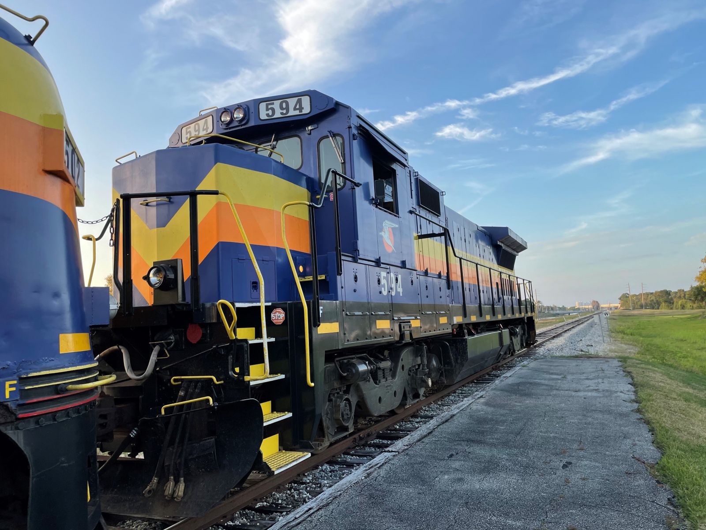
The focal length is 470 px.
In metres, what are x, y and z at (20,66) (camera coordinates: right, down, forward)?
(-1.43, -0.86, 2.02)

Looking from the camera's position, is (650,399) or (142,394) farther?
(650,399)

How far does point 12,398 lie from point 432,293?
599 cm

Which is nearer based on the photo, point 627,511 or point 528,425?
point 627,511

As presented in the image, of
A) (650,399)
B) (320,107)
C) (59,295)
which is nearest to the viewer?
(59,295)

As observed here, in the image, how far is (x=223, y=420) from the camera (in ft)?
10.7

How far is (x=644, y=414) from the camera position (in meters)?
5.82

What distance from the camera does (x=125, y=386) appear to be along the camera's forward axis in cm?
376

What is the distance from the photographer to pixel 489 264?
13211mm

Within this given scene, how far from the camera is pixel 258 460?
333cm

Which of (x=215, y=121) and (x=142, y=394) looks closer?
(x=142, y=394)

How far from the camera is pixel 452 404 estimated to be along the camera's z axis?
7.27 metres

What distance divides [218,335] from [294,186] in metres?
1.92

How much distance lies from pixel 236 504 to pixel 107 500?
877mm

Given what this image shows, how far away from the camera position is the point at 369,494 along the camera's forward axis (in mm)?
3693

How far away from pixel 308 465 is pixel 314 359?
3.55ft

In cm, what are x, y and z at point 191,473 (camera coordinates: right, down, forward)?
(-109, 141, 317)

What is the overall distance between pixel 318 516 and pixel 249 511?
21.7 inches

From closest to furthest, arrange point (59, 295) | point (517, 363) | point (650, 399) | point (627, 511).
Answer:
1. point (59, 295)
2. point (627, 511)
3. point (650, 399)
4. point (517, 363)

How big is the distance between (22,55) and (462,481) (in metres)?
4.07

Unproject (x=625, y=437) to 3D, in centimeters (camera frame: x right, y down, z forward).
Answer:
(288, 183, 494)

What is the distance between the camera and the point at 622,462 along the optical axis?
4.20m

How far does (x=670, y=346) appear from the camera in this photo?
68.0 feet
